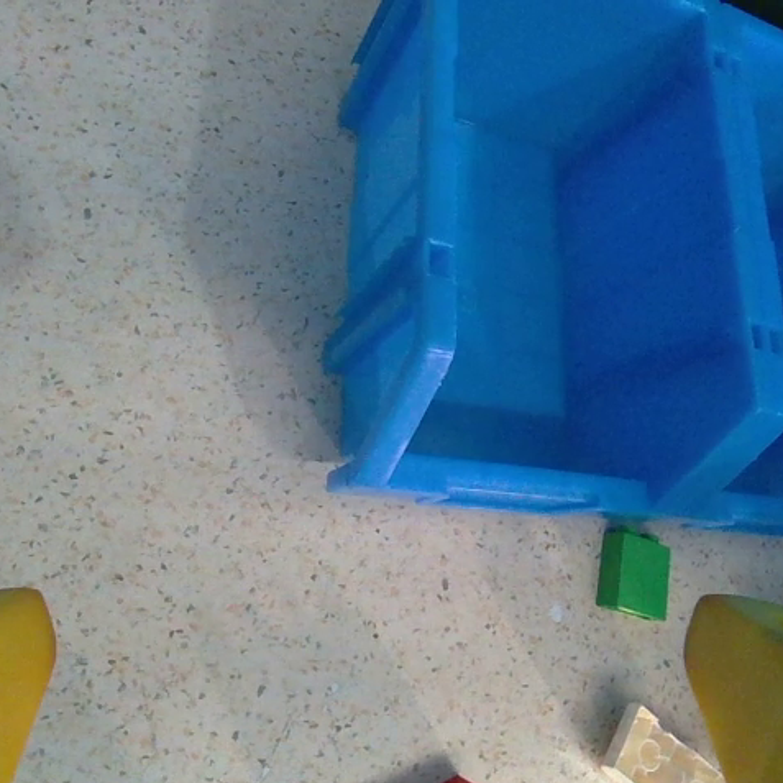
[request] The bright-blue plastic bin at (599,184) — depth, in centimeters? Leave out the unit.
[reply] 34.1
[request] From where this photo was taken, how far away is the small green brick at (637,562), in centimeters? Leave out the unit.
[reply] 32.4
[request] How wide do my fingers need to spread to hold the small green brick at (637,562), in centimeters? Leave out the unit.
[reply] 3.5
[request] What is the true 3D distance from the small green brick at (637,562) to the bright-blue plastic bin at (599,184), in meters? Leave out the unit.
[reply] 0.199
